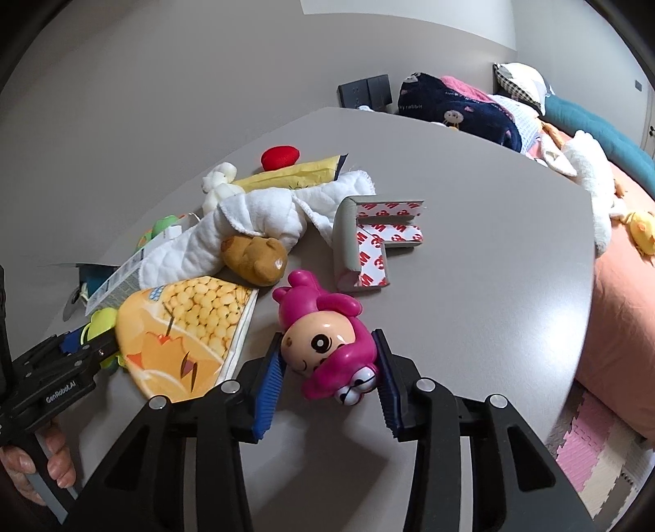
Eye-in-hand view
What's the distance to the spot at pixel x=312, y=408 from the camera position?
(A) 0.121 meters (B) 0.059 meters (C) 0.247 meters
(A) 0.121 meters
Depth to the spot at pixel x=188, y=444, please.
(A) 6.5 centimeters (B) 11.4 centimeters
(B) 11.4 centimeters
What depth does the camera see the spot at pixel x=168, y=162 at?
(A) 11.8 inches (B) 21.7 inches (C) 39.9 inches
(A) 11.8 inches
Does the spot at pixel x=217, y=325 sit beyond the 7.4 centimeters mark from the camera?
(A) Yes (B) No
(A) Yes
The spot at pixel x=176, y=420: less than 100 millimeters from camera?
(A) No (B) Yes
(B) Yes
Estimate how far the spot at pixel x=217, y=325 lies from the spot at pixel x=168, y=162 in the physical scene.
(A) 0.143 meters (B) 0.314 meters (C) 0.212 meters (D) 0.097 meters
(B) 0.314 meters
